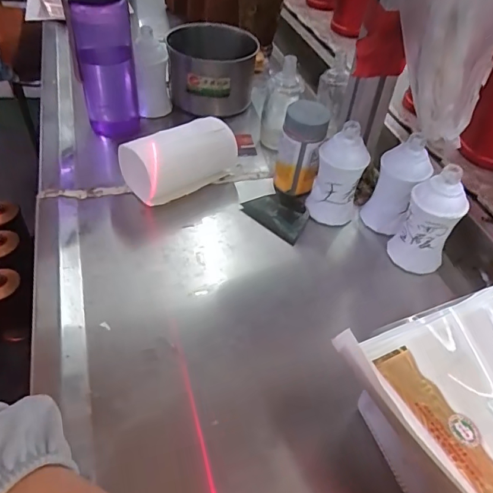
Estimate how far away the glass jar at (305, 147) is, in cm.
54.2
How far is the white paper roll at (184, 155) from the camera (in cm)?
54.9
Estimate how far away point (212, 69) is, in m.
0.637
